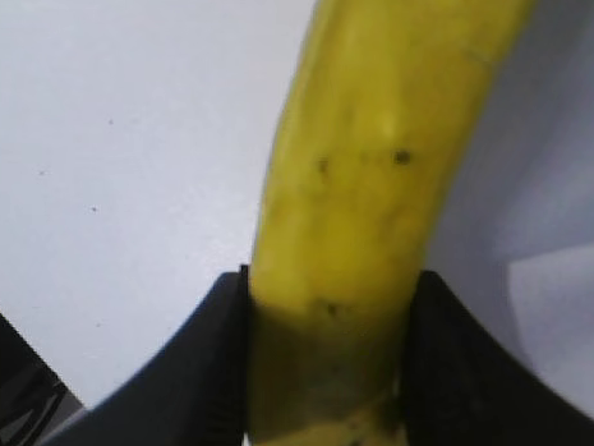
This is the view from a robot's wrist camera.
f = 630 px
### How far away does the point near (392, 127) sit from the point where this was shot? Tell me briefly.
It's roughly 8.8 cm from the lens.

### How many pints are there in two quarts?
There are four pints in two quarts.

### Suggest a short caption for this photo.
Close-up between dark gripper fingers

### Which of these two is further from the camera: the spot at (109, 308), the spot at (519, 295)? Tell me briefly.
The spot at (109, 308) is further away.

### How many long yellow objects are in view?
There is one long yellow object.

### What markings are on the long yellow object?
It has a few small dark spots.

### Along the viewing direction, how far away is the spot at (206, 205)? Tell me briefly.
I'd say 16.8 cm.

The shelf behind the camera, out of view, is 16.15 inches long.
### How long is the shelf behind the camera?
16.15 inches

